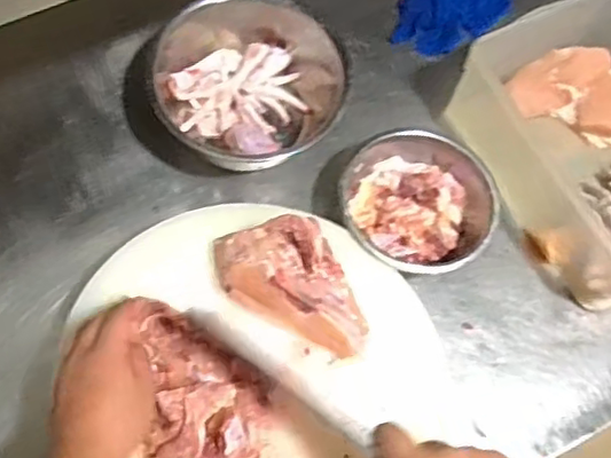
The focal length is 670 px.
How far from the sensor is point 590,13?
32.83 inches

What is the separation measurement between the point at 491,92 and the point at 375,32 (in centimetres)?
19.6

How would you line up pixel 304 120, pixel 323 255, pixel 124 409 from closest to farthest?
pixel 124 409
pixel 323 255
pixel 304 120

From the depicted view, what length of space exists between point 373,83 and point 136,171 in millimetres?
305

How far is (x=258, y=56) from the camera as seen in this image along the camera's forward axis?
0.794 meters

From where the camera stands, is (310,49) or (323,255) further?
(310,49)

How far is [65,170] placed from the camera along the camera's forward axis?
74.1 cm

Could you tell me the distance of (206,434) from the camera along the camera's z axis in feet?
1.938

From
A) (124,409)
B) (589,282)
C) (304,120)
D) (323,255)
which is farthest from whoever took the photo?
(304,120)

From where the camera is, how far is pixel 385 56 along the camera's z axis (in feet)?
2.833

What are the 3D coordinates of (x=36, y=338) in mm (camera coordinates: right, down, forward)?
(-281, 115, 669)

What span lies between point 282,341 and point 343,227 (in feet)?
0.437

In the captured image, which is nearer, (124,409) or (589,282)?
(124,409)

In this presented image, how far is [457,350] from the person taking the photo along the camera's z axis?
733 mm

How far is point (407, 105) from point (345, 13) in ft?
0.521

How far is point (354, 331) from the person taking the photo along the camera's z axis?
0.644m

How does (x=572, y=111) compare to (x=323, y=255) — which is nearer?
(x=323, y=255)

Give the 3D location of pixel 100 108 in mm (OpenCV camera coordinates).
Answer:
(-247, -146, 781)

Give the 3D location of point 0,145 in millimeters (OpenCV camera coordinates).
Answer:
(-355, -97, 739)

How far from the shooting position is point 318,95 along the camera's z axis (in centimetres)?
79.8

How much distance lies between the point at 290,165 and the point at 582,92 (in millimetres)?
352

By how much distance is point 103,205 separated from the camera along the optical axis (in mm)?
740

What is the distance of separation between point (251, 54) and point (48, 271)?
346 millimetres
